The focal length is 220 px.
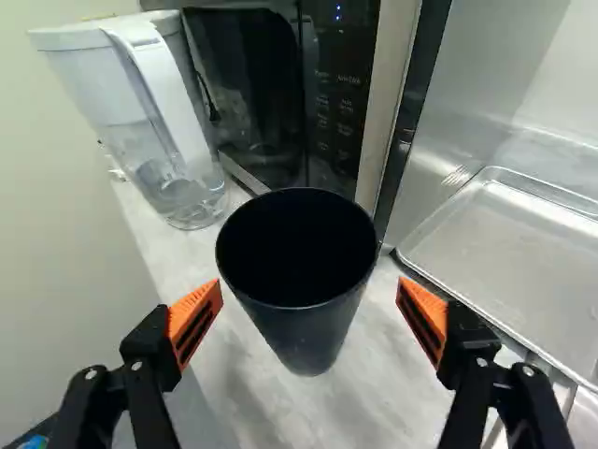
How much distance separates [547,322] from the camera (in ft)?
0.70

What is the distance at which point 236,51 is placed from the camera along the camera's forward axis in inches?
9.41

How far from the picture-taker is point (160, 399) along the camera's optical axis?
3.47 inches

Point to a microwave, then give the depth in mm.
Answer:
(280, 83), 203 mm

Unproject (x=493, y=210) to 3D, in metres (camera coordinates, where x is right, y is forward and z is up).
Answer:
(0.290, 0.338, 0.036)

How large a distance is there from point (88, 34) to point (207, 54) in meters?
0.15

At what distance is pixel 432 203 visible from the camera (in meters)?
0.29

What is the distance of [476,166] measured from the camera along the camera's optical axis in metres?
0.35

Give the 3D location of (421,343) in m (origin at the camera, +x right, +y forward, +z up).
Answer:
(0.073, 0.139, -0.070)

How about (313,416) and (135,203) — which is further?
(135,203)

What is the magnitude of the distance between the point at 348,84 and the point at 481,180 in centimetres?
37.2

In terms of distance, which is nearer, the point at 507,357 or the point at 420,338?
the point at 420,338

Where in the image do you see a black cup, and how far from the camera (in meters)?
(309, 339), 0.124 meters

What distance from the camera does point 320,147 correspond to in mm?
199

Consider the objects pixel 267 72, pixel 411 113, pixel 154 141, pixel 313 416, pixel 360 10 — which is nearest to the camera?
pixel 360 10

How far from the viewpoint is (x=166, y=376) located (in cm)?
11.2

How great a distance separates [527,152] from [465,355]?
449 millimetres

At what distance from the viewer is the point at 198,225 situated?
344 mm

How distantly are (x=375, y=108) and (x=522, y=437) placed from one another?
177mm

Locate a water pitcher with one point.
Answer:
(154, 122)
